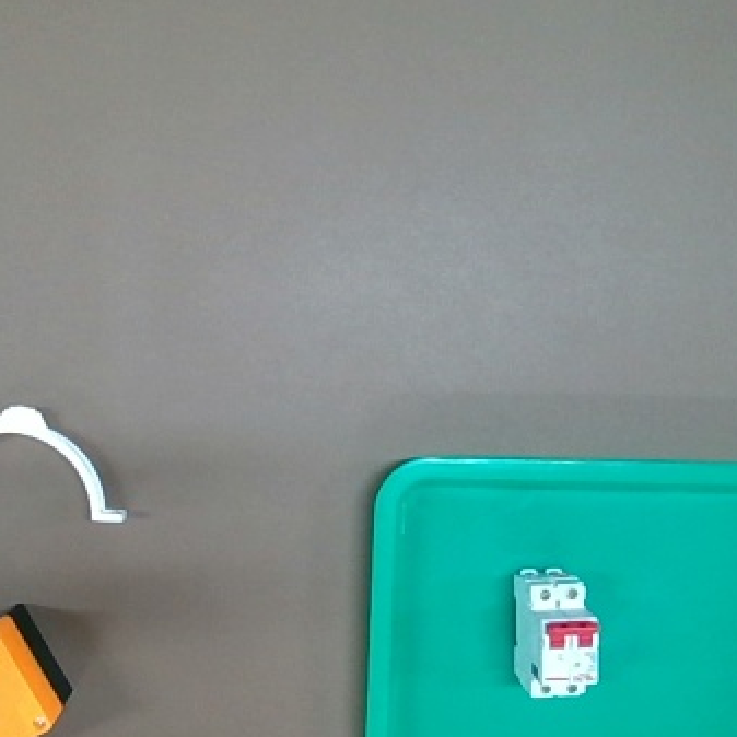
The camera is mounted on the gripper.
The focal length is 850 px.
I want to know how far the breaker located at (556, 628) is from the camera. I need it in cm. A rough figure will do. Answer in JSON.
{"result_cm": 52}
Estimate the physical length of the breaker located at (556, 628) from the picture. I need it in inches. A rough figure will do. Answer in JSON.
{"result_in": 3}
